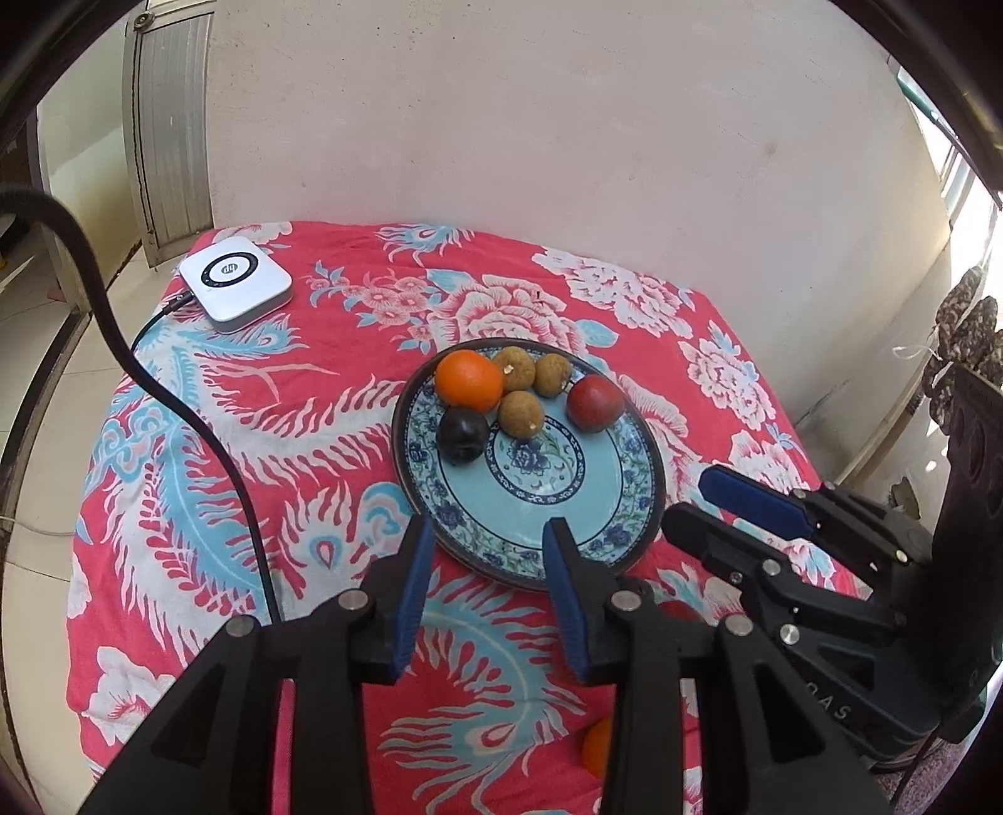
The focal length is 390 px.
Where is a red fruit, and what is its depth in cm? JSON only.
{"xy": [597, 403], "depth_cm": 20.1}
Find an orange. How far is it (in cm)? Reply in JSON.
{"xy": [468, 380], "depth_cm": 17.9}
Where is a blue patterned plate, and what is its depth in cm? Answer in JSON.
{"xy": [489, 508], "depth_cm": 17.6}
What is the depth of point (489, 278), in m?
0.283
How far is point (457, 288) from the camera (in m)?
0.268
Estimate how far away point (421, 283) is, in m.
0.260
